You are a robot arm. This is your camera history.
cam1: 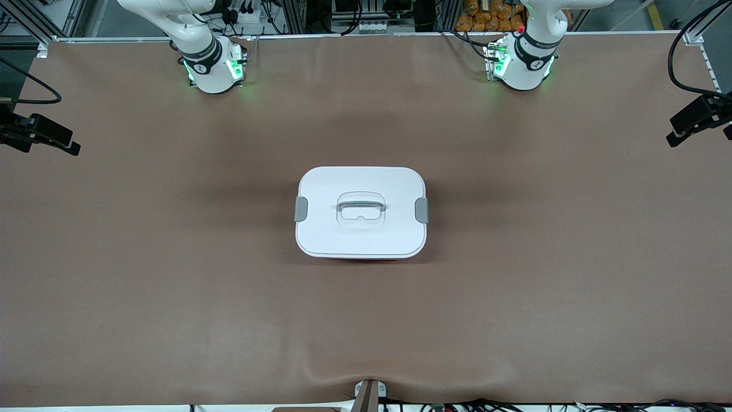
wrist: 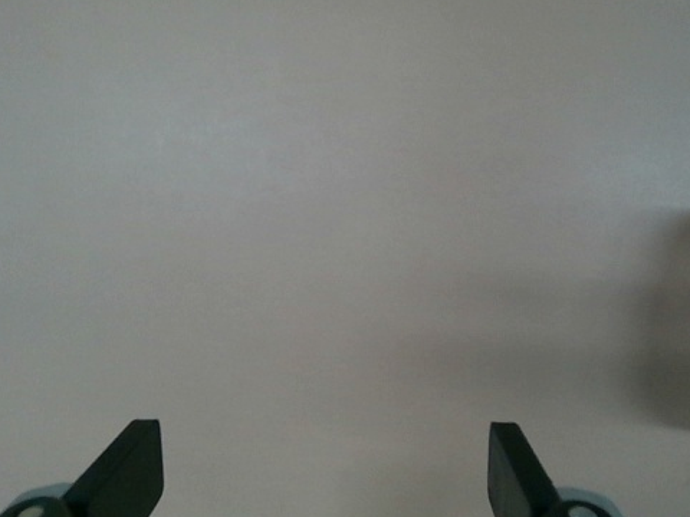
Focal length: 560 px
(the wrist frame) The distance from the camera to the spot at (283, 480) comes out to 69.1 centimetres.
